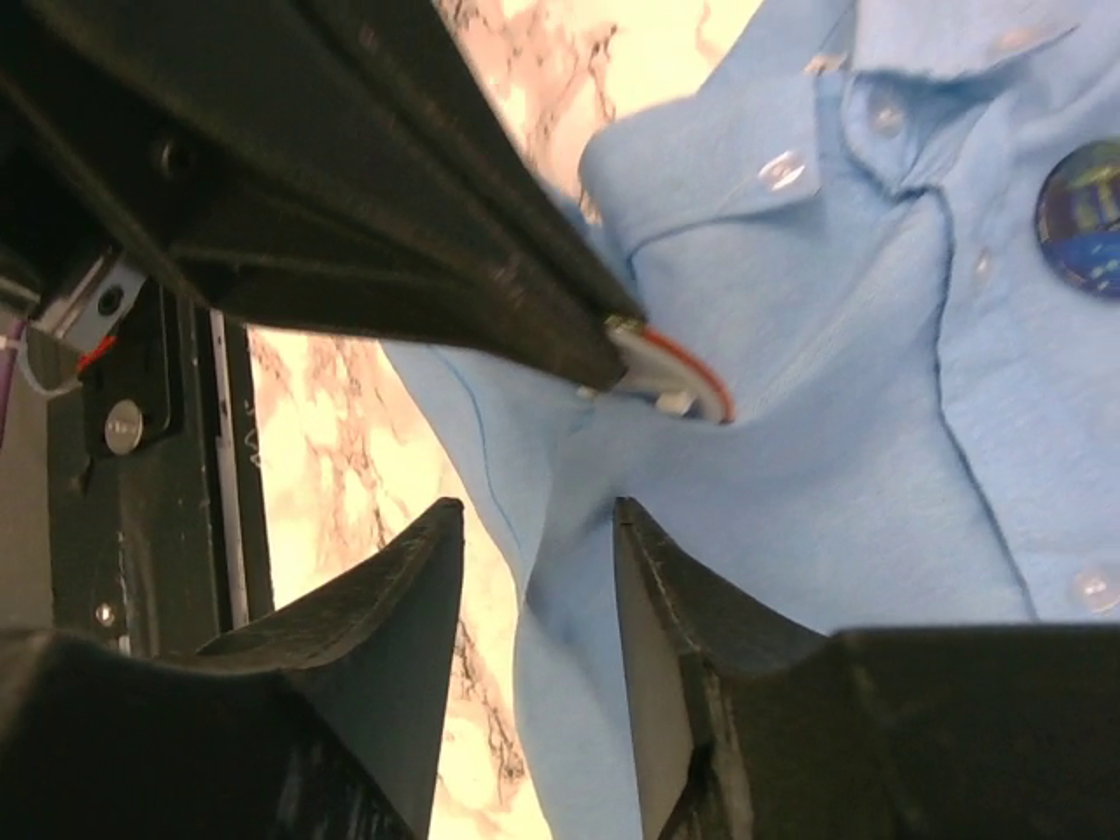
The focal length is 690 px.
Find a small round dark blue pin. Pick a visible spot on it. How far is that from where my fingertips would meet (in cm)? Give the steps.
Where the fingertips would meet: pixel (536, 514), depth ≈ 14.9 cm
Small round dark blue pin: pixel (1078, 200), depth ≈ 18.3 cm
Ahead = object depth - fingertip depth = 18.3 - 14.9 = 3.4 cm
Right of the fingertips ≈ 14.5 cm
Down from the fingertips ≈ -8.0 cm
Straight-line distance = √(ahead² + right² + down²) = √(3.4² + 14.5² + (-8.0)²) = 16.9 cm
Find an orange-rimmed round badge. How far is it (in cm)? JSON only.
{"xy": [667, 375], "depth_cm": 13.1}
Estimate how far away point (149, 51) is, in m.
0.068
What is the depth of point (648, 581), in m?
0.102
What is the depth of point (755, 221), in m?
0.181
